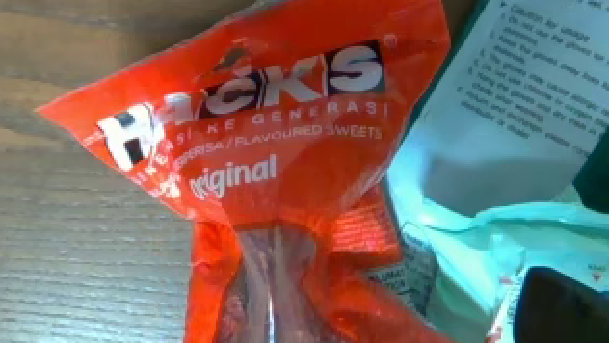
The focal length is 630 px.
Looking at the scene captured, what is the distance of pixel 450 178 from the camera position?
21.6 cm

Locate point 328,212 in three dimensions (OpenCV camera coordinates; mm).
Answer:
(6, 11, 173)

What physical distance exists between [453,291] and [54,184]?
141mm

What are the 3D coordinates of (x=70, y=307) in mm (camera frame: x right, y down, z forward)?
(-86, 50, 224)

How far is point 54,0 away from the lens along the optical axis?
0.224 metres

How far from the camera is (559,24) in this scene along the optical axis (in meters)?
0.216

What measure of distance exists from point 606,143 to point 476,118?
0.121 feet

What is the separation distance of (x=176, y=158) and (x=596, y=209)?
0.418 feet

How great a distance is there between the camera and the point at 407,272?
0.691 feet

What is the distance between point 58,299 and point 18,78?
3.35 inches

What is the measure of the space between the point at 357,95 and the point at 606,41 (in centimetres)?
9.3

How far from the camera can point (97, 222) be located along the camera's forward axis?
0.224 m

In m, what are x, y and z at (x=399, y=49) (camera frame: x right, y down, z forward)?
(0.025, -0.033, 0.174)

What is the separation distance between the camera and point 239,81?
0.568 ft

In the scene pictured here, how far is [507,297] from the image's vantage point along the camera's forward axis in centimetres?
19.4

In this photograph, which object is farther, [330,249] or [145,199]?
[145,199]

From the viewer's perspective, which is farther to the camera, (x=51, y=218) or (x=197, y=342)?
(x=51, y=218)

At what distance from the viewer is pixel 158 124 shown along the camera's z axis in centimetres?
17.4

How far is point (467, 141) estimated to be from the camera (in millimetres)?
216

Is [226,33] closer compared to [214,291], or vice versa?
[226,33]

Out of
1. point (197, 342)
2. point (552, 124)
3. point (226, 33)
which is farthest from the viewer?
point (552, 124)

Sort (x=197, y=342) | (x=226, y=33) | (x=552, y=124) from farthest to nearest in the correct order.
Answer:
1. (x=552, y=124)
2. (x=197, y=342)
3. (x=226, y=33)

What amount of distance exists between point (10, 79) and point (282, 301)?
13.8cm
